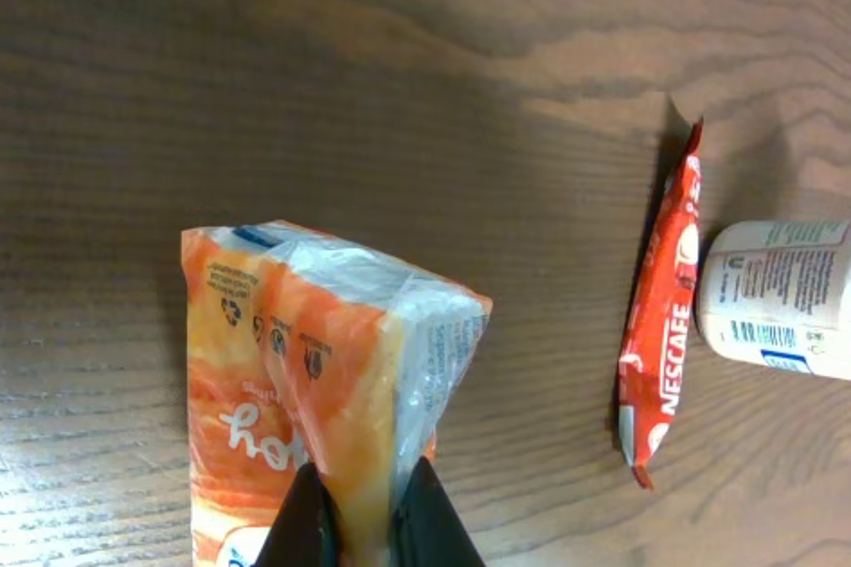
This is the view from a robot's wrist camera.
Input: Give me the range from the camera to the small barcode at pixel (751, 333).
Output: 25.0 cm
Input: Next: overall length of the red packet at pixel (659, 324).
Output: 14.2 cm
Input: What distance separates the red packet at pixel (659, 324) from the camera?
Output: 24.2 cm
